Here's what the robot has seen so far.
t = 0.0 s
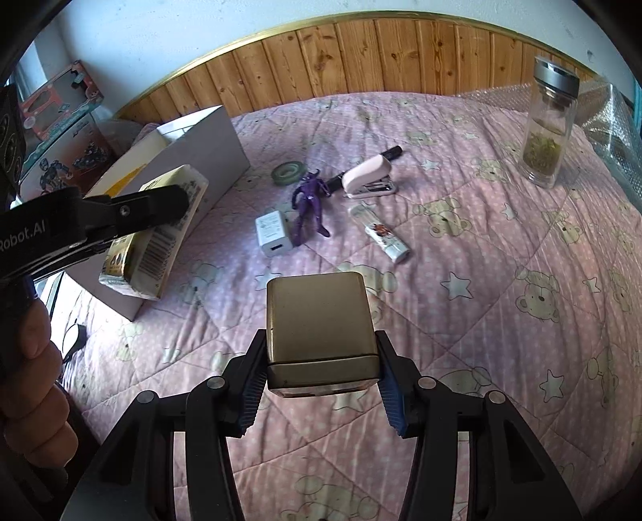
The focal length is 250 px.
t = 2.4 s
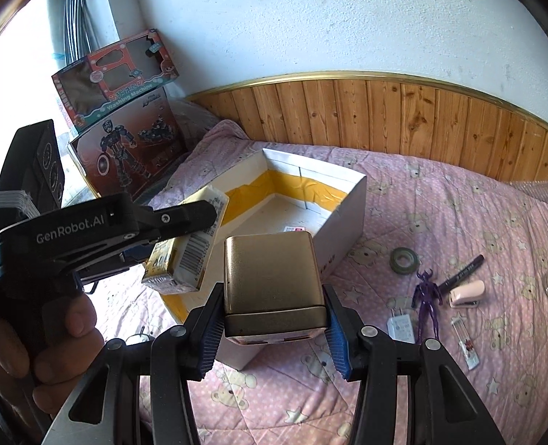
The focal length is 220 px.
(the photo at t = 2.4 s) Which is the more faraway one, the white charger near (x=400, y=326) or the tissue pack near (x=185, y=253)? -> The white charger.
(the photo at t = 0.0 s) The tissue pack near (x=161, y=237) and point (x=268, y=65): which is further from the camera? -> Point (x=268, y=65).
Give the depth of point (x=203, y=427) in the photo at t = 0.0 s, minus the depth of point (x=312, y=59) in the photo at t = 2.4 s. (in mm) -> -430 mm.
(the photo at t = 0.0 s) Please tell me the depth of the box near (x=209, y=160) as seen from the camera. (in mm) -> 294 mm.
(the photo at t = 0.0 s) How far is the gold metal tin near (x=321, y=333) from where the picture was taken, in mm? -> 98 mm.
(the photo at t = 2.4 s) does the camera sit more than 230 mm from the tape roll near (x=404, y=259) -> Yes.
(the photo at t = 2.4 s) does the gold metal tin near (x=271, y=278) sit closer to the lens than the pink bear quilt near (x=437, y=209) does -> Yes.
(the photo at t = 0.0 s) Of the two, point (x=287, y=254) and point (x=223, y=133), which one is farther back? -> Point (x=223, y=133).
